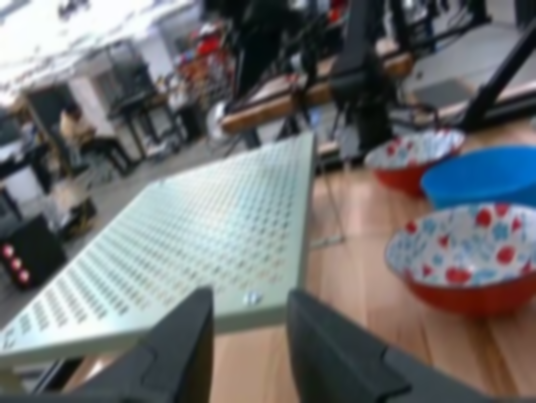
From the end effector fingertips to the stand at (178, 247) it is 21.2 cm.
